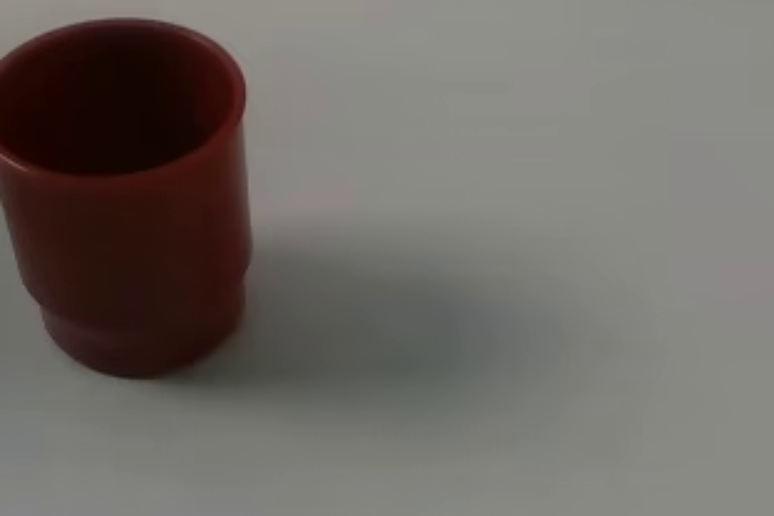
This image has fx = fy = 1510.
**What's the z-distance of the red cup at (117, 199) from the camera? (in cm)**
39.6

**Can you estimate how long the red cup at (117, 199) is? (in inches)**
4.1

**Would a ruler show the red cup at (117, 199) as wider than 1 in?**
Yes.

